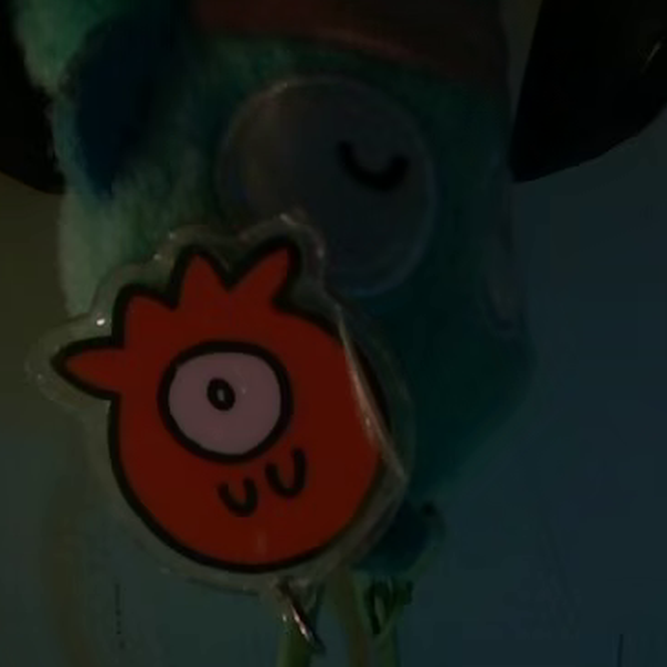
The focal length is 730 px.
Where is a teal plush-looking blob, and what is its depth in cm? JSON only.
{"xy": [211, 112], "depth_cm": 7.7}
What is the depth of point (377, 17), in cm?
8.4
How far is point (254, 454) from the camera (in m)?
0.072
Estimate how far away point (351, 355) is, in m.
0.072
